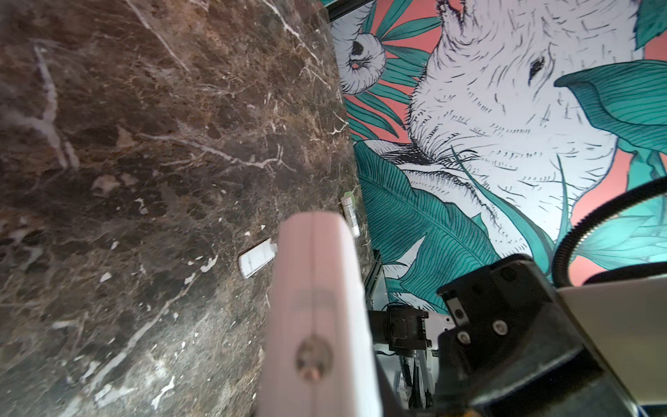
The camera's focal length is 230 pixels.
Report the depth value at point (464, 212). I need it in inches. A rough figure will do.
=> 27 inches.
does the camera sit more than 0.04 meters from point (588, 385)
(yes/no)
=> Yes.
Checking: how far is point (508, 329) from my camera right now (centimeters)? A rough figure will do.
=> 12 centimeters.
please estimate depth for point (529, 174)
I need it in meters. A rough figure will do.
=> 0.61 meters.
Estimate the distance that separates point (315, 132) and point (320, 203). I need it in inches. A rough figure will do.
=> 5 inches.
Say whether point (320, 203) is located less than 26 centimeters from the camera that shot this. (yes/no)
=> No.
